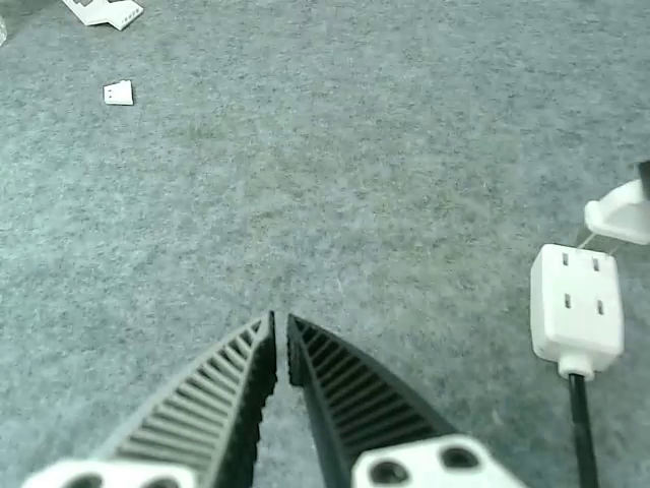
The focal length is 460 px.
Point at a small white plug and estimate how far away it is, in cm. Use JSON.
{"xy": [576, 309], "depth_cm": 18.2}
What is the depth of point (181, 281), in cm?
22.8
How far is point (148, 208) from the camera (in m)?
0.261
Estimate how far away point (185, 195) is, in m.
0.265
